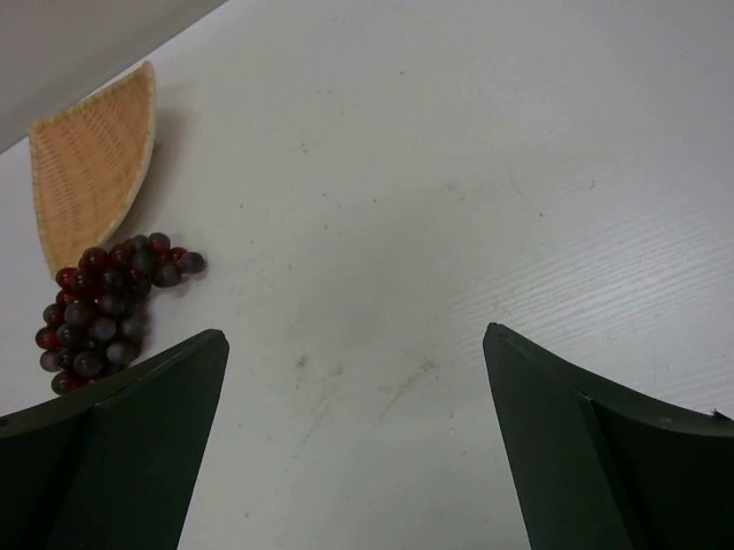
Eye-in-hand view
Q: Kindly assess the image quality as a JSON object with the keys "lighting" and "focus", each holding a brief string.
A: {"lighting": "dim and uneven, with a soft sheen on the right", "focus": "slightly soft"}
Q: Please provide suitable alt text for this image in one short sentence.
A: A gripper's view of a scuffed pale surface, with a bunch of dark grapes beside a woven basket-like item at the left.
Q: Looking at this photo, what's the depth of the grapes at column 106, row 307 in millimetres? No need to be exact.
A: 380 mm
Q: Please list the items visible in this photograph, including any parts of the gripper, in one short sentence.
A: The photograph shows a bunch of dark red grapes, a woven tan-orange object, a pale marked surface, and two dark gripper fingers.
